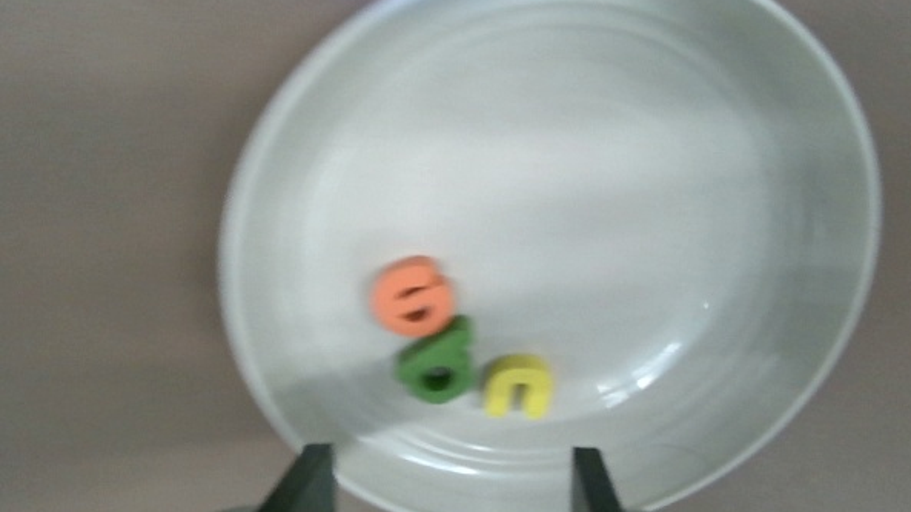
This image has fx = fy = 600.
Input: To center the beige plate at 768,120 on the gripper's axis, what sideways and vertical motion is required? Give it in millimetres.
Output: Right: 95 mm; up: 99 mm.
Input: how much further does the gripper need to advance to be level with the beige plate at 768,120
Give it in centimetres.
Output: 2.8 cm.
